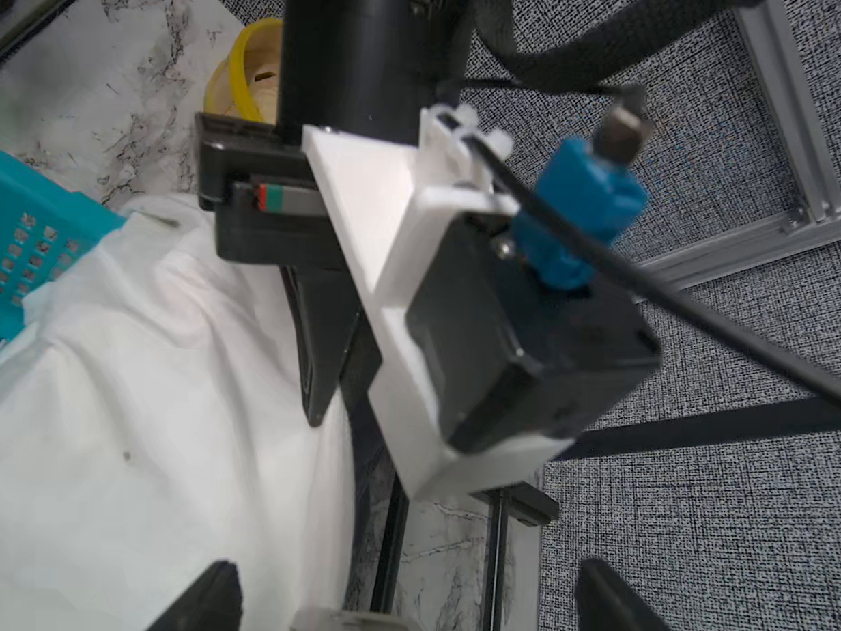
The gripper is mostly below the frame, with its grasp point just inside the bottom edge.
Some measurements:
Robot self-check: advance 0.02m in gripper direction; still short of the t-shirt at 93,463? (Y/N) Y.
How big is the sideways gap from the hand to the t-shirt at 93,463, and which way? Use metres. Left by 0.104m.
